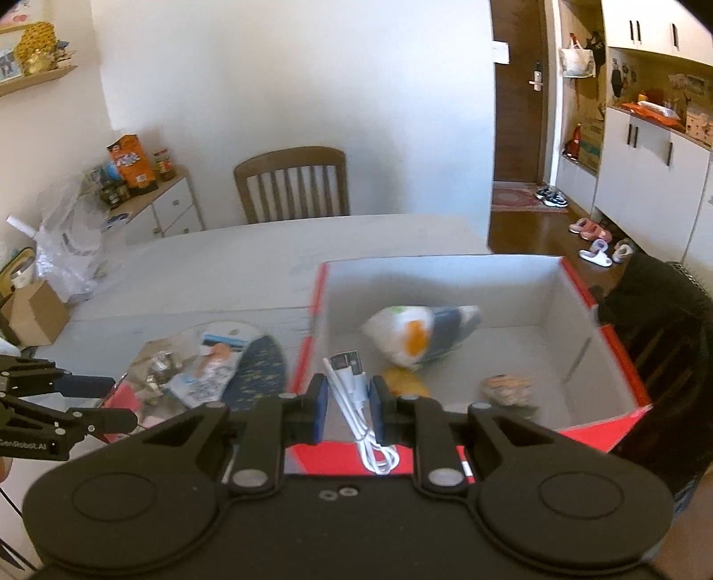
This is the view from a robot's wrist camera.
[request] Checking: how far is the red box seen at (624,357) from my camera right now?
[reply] Close to 0.206 meters.
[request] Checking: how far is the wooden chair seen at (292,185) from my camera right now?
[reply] Close to 1.281 meters.
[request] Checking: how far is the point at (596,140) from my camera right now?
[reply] Close to 1.712 meters.
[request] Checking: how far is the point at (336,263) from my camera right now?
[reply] Close to 0.355 meters.
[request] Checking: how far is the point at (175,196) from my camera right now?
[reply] Close to 1.164 meters.
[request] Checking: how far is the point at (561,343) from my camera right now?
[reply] Close to 0.325 meters.
